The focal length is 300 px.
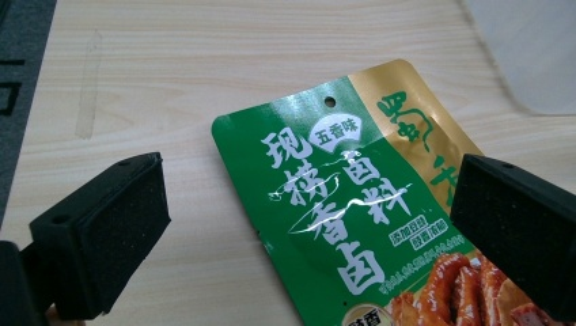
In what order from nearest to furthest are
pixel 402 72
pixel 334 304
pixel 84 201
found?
pixel 84 201, pixel 334 304, pixel 402 72

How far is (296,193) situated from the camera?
0.166 meters

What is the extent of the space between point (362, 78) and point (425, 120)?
0.176 ft

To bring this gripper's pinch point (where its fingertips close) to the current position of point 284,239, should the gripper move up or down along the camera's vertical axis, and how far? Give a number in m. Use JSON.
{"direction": "down", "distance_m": 0.033}

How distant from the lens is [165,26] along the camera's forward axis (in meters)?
0.218

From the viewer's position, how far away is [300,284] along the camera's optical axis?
0.146 meters

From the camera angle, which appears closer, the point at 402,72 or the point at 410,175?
the point at 410,175

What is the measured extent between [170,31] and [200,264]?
0.168 meters

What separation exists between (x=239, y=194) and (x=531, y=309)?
6.49 inches

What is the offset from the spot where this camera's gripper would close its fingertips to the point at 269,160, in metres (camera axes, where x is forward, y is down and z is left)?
(0.058, -0.009, 0.020)

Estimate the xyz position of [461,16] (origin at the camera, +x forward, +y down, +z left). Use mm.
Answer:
(267, -134, -158)

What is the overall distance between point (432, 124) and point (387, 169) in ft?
0.183

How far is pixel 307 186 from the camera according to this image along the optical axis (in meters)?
0.169

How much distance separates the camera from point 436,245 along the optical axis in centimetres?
16.2

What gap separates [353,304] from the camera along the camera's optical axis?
5.68 inches

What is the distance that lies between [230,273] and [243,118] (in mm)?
86

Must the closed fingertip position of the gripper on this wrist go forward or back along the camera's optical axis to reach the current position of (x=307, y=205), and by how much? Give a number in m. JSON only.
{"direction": "forward", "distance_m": 0.051}

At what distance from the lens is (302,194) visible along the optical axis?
0.167 meters

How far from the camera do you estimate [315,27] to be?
0.238 m

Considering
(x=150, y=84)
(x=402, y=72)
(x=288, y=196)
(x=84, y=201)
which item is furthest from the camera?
(x=402, y=72)

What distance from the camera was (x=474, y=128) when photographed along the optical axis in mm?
213

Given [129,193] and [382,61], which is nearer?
[129,193]

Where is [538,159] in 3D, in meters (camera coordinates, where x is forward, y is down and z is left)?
(0.208, -0.003, -0.178)

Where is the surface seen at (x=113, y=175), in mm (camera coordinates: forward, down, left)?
(74, 3, 44)

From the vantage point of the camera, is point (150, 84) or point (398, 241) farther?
point (150, 84)

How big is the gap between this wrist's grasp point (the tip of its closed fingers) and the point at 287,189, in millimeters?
55
